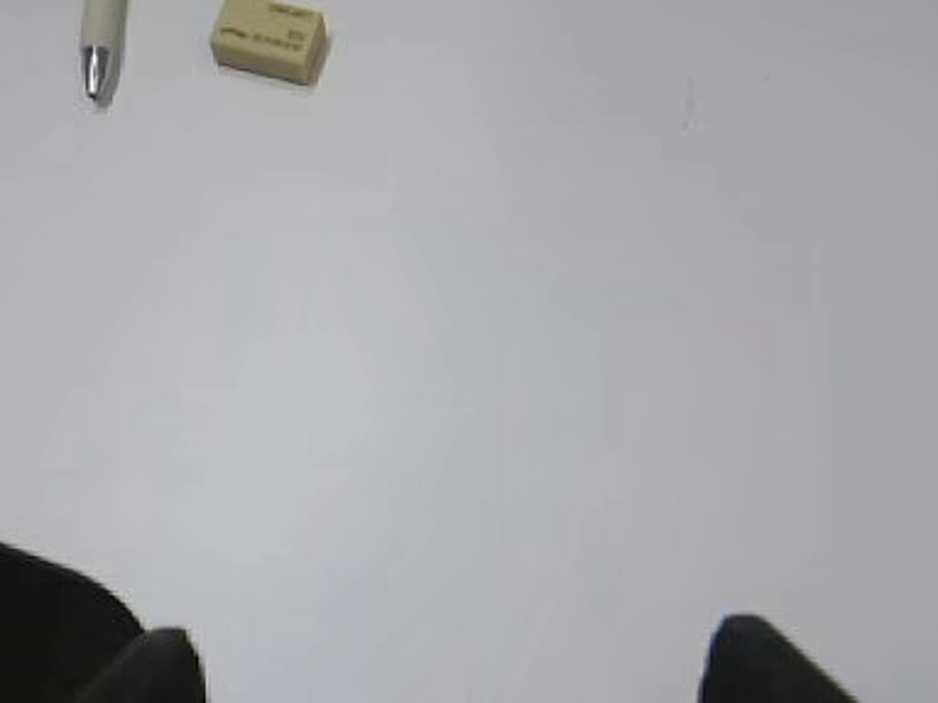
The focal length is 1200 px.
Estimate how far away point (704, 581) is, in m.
0.33
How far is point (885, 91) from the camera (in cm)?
38.7
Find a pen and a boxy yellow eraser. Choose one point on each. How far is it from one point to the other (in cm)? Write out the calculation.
Pen: at (104, 23), depth ≈ 38.6 cm
Boxy yellow eraser: at (260, 35), depth ≈ 38.1 cm
Offset in the image plane ≈ 5.1 cm
Depth offset = 38.6 - 38.1 = 0.5 cm
Distance = √(offset in the image plane² + depth offset²) = √(5.1² + 0.5²) = 5.1 cm
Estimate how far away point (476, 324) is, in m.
0.36
